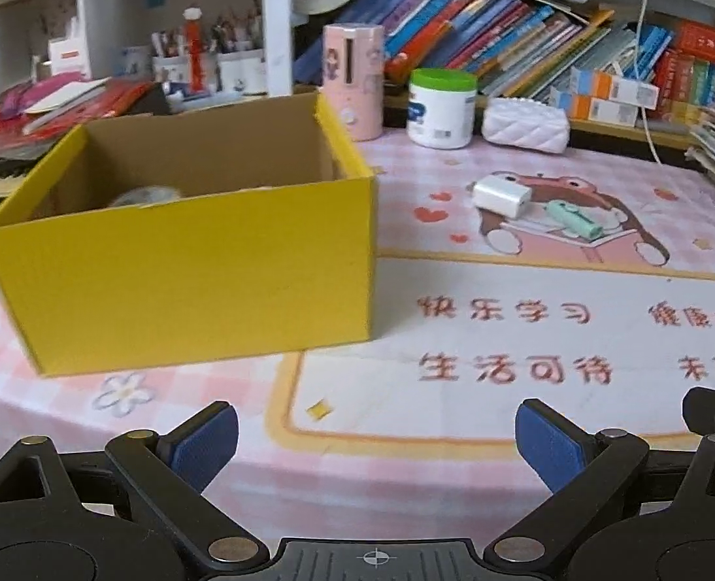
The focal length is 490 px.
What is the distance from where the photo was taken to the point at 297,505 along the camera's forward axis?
272 millimetres

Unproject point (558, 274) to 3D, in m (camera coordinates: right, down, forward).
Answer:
(0.181, -0.014, 0.415)

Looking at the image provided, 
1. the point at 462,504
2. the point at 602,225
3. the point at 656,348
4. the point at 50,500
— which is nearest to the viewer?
the point at 50,500

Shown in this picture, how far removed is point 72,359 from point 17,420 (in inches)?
2.87

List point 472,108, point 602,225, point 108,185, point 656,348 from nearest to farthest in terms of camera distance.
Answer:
point 656,348
point 108,185
point 602,225
point 472,108

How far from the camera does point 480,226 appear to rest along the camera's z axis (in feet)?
1.584

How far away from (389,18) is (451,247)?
503 mm

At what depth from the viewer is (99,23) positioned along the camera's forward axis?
78.5 cm

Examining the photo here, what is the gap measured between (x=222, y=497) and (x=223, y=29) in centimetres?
90.3

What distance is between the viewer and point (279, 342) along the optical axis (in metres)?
0.325

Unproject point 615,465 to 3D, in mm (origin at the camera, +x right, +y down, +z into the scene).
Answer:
(49, 34, 80)

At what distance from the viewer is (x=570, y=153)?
686 millimetres

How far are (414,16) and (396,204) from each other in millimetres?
418

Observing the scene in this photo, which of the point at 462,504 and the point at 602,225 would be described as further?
the point at 602,225

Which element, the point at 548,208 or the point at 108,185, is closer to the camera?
the point at 108,185

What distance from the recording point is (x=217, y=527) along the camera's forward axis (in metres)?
0.066

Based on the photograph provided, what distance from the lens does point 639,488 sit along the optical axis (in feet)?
0.263

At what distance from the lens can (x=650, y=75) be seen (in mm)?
700

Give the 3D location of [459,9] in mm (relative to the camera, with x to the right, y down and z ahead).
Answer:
(165, -468, 704)

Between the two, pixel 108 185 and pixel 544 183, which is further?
pixel 544 183

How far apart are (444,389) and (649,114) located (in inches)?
28.98

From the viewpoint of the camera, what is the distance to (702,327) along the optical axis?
353 mm

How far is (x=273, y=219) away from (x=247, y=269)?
3.7 cm
